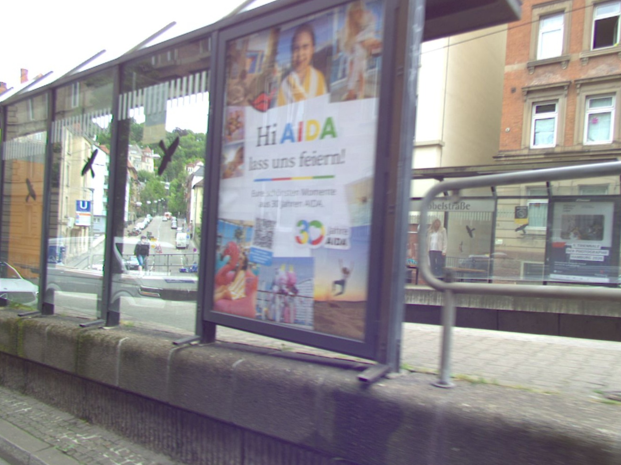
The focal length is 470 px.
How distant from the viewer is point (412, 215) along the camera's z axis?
217 centimetres

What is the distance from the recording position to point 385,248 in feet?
7.17

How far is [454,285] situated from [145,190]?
15.1 meters

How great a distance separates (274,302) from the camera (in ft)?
46.1

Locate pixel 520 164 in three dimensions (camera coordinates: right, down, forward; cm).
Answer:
(85, -27, 191)

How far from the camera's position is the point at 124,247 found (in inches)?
152

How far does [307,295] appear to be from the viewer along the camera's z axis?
12430 millimetres

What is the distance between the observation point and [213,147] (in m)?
2.95

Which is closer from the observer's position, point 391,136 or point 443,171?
point 443,171

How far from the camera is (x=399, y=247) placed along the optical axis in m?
2.10

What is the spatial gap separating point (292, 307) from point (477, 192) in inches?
469

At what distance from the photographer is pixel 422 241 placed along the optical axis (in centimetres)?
214

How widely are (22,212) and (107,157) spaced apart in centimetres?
258

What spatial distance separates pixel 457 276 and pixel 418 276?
8.4 inches

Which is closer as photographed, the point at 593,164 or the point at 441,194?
the point at 593,164

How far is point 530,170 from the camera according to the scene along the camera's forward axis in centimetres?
187

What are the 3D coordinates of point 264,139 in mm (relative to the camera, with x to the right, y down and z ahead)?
(-270, -533, 2799)

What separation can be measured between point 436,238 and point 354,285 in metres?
10.5

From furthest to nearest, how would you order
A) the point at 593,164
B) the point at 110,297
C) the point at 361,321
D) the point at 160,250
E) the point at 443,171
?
the point at 160,250 → the point at 361,321 → the point at 110,297 → the point at 443,171 → the point at 593,164

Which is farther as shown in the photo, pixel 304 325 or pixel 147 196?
pixel 147 196

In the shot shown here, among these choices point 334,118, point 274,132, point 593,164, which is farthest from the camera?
point 274,132

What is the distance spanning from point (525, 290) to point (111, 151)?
3.21m

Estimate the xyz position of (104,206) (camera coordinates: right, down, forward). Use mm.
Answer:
(-1637, -203, 3773)
